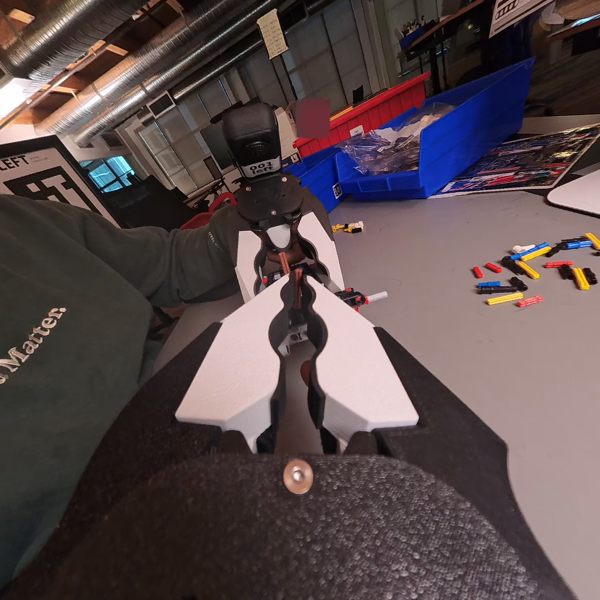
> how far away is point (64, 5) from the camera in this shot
Around 2.53 m.
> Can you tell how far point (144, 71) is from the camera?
Around 4.19 m.
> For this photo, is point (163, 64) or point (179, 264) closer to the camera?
Point (179, 264).
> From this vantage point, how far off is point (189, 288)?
Around 0.46 m.
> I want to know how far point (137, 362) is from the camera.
Around 0.33 m.
